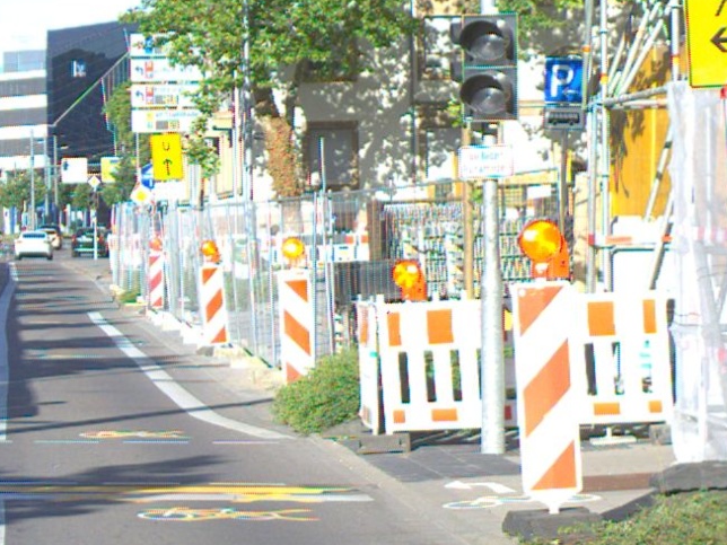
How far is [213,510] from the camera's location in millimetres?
21390

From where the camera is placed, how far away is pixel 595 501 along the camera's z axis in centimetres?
2190

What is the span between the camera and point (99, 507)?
21.9 metres

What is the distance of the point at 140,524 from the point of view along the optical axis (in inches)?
805

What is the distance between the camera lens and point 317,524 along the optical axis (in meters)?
20.6

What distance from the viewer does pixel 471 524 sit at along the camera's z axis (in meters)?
20.7

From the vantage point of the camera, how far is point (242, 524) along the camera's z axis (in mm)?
20547

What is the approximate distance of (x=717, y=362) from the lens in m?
24.1

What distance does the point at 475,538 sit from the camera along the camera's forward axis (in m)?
19.7
